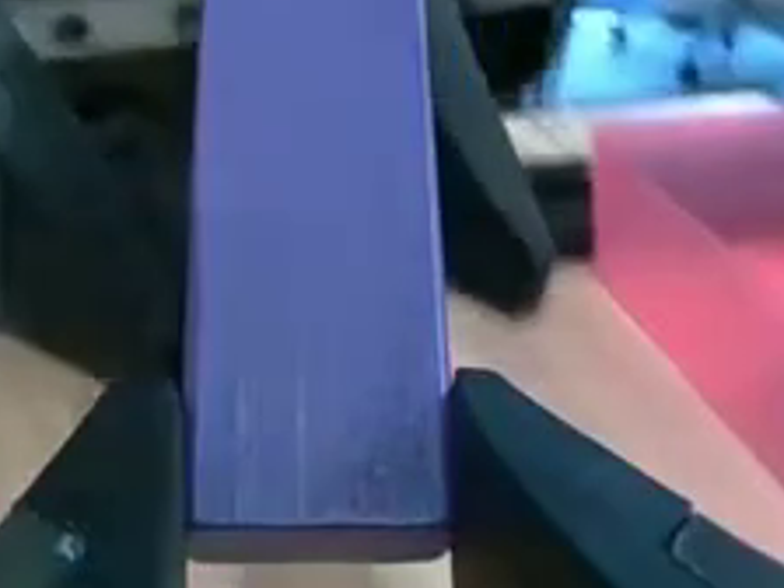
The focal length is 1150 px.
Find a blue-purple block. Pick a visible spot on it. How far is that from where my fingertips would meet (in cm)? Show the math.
Where the fingertips would meet: at (371, 419), depth ≈ 10.9 cm
Blue-purple block: at (316, 271), depth ≈ 10.6 cm
Ahead = object depth − fingertip depth = 10.6 − 10.9 = -0.3 cm
Right of the fingertips ≈ -0.5 cm
Down from the fingertips ≈ -1.4 cm
Distance = √(ahead² + right² + down²) = √((-0.3)² + (-0.5)² + (-1.4)²) = 1.5 cm
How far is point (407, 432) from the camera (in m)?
0.099
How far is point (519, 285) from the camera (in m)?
0.138
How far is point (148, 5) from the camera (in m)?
0.183
